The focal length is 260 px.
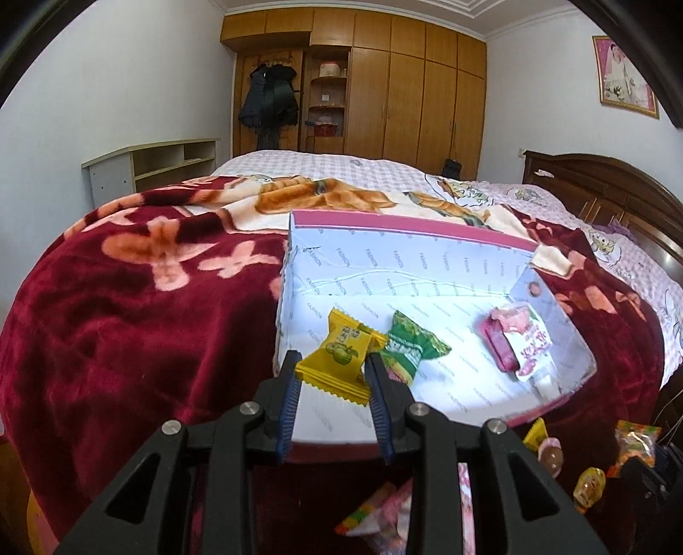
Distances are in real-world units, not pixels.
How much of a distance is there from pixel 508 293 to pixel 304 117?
322.6cm

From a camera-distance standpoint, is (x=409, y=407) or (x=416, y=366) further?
(x=416, y=366)

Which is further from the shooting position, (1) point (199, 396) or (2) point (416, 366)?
(2) point (416, 366)

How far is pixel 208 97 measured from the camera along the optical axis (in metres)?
1.923

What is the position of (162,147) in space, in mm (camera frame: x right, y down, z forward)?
(-984, -849, 1131)

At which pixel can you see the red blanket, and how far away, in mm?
(128, 308), 197 mm

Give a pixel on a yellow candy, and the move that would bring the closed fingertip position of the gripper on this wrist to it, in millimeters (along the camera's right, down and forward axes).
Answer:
[342, 360], offset (5, -7, -28)

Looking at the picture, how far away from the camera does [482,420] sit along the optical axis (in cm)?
16.1

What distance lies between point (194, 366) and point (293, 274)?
121mm

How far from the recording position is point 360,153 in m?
2.487

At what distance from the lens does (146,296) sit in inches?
8.87

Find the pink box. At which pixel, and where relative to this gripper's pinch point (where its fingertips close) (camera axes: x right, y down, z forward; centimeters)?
(427, 226), offset (8.6, -9.2, 8.4)

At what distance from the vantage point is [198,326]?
0.656 feet

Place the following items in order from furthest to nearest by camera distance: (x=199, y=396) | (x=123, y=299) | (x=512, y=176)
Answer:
1. (x=512, y=176)
2. (x=123, y=299)
3. (x=199, y=396)

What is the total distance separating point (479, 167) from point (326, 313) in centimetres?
318.1

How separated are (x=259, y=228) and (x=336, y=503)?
0.396 m

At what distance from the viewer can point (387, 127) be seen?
231.8cm

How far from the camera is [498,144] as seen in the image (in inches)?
79.17

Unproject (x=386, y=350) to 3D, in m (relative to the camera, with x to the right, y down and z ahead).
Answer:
(0.040, 0.041, 0.179)

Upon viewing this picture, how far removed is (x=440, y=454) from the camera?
55mm
